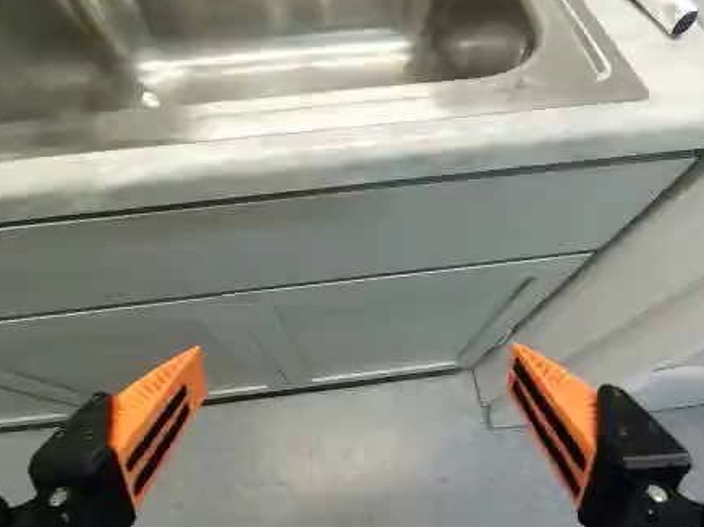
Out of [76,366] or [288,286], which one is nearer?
[288,286]

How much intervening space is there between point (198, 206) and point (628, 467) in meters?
0.29

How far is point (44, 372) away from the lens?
61.7cm

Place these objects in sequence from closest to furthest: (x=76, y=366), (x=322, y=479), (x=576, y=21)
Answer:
(x=576, y=21), (x=76, y=366), (x=322, y=479)

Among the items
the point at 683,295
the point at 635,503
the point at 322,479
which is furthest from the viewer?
the point at 322,479

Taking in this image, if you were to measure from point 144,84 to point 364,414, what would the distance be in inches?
33.79

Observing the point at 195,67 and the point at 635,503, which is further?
the point at 195,67

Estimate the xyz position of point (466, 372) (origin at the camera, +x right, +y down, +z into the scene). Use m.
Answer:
(0.313, 0.298, 1.053)

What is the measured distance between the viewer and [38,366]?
58.4 centimetres

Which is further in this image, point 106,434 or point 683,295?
point 683,295

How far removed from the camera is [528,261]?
460 millimetres

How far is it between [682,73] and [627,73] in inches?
1.78

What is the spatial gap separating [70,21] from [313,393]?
34.96 inches

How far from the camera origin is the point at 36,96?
39.5cm

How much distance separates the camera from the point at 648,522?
9.5cm

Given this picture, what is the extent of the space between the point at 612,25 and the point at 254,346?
1.922ft

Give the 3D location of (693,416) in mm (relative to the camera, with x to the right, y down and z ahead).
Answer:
(898, 402, 997)

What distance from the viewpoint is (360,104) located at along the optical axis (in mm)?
289

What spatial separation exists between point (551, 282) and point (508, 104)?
0.32m

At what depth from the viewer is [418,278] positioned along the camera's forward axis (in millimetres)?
463

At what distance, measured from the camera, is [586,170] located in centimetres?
31.7

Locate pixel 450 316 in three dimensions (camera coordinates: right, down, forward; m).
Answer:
(0.154, 0.082, 0.605)

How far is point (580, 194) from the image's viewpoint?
1.144 ft
